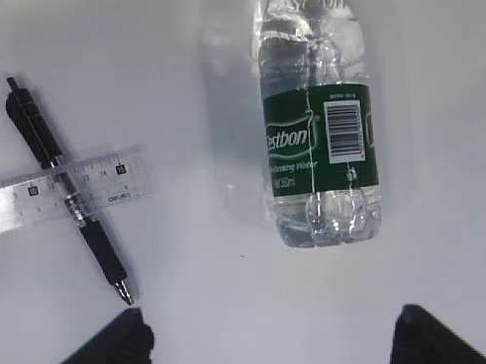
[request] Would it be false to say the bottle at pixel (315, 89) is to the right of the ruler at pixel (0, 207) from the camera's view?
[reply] no
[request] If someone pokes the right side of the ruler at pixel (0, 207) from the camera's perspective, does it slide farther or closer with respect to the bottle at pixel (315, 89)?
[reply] farther
